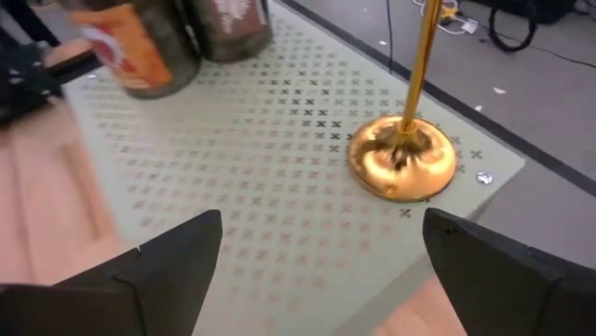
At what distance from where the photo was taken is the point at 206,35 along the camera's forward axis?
260 mm

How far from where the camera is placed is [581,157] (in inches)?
47.80

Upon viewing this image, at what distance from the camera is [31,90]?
508 millimetres

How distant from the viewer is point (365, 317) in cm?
16.7

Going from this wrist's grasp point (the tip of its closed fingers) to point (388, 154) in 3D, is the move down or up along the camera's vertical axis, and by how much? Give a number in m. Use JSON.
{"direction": "up", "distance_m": 0.028}

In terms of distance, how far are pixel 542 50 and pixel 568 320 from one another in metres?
2.073

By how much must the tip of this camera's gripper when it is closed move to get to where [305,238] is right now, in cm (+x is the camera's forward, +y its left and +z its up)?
(7.2, 0.4, -2.2)

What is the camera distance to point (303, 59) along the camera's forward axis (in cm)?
27.1

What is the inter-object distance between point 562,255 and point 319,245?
1.263m

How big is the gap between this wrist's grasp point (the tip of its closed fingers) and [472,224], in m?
0.047

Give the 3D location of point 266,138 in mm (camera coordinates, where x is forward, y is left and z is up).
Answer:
(227, 22, 24)

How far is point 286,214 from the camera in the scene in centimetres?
19.2

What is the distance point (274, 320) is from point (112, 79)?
0.273 metres

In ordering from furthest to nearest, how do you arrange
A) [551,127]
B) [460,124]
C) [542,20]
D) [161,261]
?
[542,20]
[551,127]
[460,124]
[161,261]

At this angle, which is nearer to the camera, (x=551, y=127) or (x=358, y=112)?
(x=358, y=112)

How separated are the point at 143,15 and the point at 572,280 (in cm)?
26.0

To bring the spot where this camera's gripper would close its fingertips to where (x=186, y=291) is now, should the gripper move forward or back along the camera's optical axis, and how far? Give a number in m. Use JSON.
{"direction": "back", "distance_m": 0.031}

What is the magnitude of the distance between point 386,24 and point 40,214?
2.014 meters

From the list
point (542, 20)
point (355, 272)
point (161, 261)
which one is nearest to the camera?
point (161, 261)

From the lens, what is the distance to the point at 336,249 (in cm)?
17.5

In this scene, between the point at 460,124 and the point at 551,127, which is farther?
the point at 551,127

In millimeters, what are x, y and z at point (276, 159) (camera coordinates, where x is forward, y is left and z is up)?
(216, 14, 8)

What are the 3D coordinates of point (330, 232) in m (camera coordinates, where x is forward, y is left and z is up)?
(0.181, -0.021, -0.037)

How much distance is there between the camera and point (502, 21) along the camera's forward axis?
1.725m

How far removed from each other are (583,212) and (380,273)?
4.513 feet

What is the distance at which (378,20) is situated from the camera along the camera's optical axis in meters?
1.947
